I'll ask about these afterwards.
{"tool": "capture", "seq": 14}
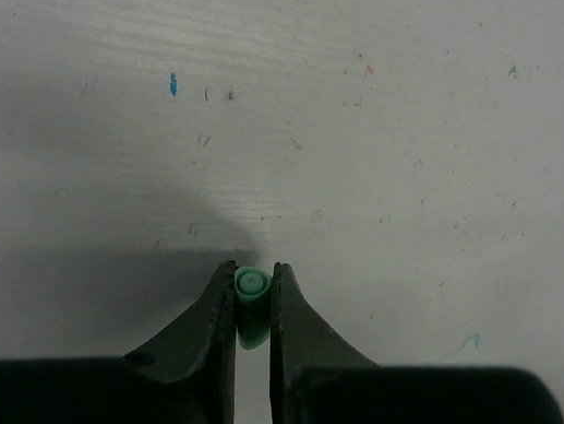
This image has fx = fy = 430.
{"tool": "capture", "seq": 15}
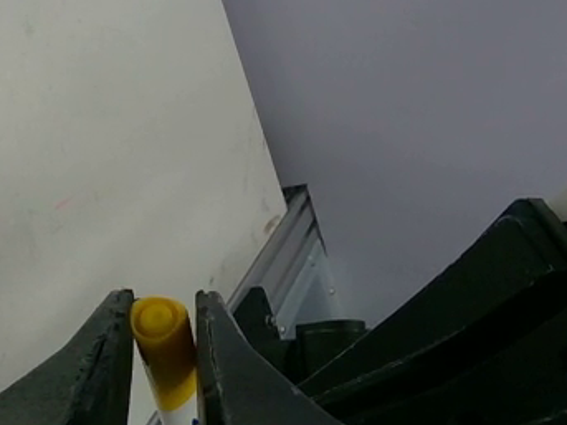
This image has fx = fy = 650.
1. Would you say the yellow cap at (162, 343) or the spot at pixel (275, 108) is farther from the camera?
the spot at pixel (275, 108)
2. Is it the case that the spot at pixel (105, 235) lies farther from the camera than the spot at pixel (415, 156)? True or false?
false
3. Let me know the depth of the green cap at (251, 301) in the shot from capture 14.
120mm
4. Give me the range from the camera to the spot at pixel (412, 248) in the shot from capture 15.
784mm
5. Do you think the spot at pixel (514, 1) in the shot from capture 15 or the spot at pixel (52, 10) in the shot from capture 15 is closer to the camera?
the spot at pixel (52, 10) in the shot from capture 15
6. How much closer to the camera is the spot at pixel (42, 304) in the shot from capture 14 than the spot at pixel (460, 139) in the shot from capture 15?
581mm
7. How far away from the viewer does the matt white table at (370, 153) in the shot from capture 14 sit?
168mm
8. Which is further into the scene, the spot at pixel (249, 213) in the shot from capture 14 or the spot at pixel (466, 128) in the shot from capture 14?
the spot at pixel (466, 128) in the shot from capture 14
